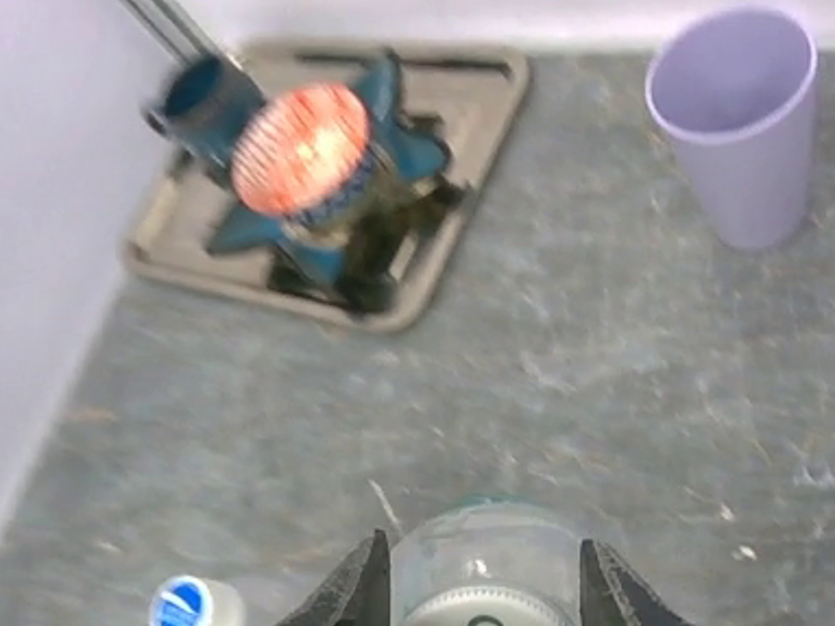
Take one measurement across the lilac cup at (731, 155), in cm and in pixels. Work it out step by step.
Real size ~ 13.6 cm
Edges: (731, 9), (731, 245)
Size in pixels = 245 - 9 = 236 px
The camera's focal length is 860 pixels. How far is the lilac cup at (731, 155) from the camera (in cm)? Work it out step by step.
Depth = focal length * real size / size in pixels = 860 * 13.6 / 236 = 49.6 cm
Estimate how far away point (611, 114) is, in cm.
62.7
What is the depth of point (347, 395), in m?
0.628
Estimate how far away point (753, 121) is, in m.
0.508
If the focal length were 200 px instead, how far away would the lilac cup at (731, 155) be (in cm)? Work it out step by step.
Depth = focal length * real size / size in pixels = 200 * 13.6 / 236 = 11.5 cm
